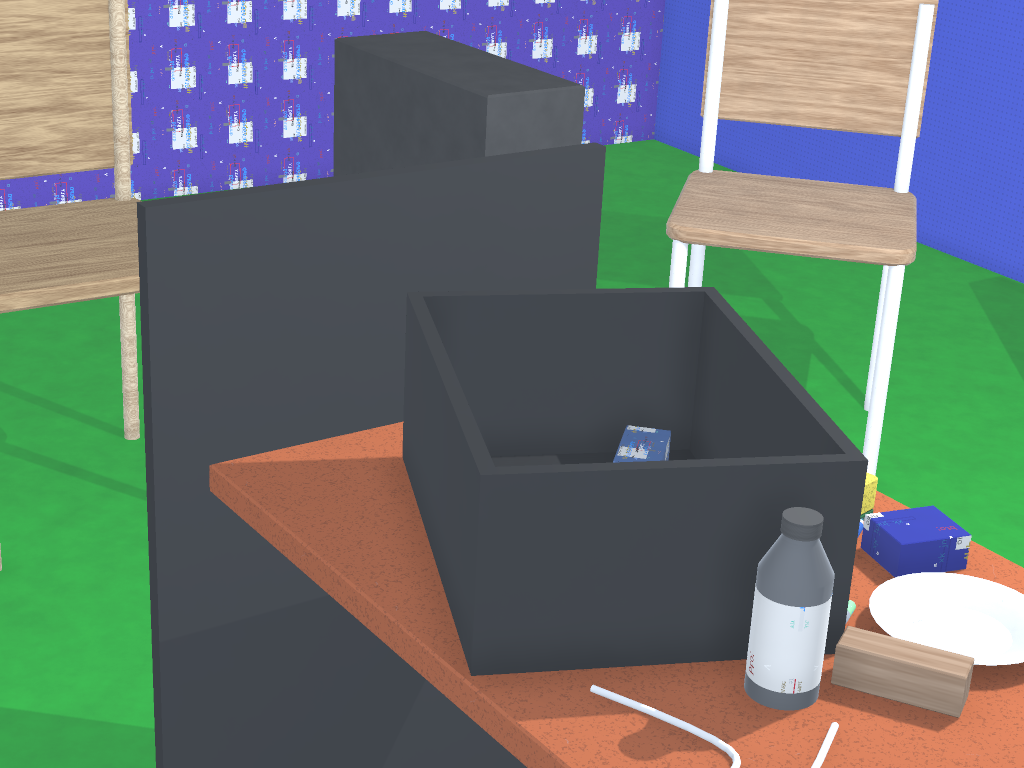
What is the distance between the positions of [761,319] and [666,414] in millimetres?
2336

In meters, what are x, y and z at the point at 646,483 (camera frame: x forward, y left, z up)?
(1.291, -0.100, -0.074)

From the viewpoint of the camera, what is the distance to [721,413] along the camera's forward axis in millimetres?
1627

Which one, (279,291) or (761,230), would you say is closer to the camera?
(279,291)

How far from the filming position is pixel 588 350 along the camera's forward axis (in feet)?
5.473

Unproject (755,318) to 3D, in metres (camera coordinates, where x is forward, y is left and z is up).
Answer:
(4.005, -0.562, 0.151)

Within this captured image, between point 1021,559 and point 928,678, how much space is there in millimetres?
1737

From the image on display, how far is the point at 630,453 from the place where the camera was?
1622mm

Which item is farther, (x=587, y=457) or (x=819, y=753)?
(x=587, y=457)

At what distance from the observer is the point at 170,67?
4547mm

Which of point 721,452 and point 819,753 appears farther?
point 721,452

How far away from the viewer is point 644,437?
1.658 metres

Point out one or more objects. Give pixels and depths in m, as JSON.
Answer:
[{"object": "bottle", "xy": [790, 615], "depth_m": 1.273}, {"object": "block", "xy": [902, 671], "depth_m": 1.311}]

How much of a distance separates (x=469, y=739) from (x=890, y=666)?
0.920 meters

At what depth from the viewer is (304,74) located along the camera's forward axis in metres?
4.767

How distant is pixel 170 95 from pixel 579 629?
11.526ft

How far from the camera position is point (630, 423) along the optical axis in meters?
1.707

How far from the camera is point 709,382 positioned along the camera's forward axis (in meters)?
1.661
